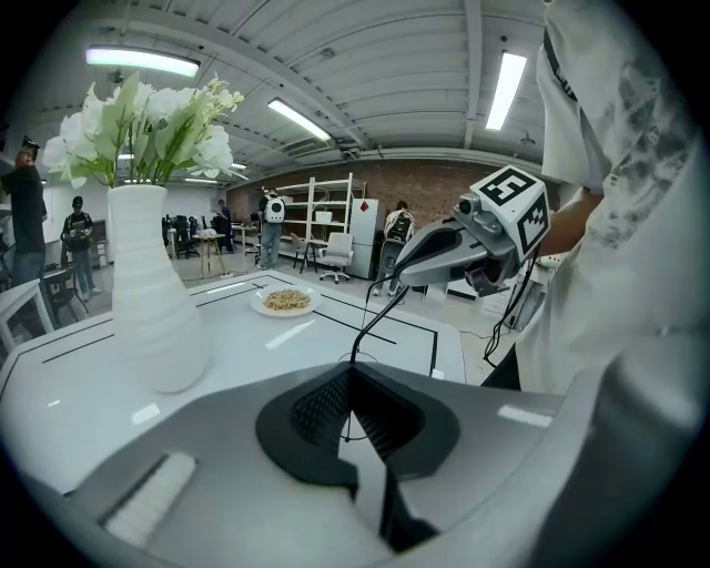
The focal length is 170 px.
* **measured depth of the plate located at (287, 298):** 0.3 meters
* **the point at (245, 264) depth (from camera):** 3.4 meters
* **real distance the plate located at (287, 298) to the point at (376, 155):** 3.8 meters
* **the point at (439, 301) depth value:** 2.6 meters
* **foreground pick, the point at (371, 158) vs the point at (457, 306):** the point at (457, 306)
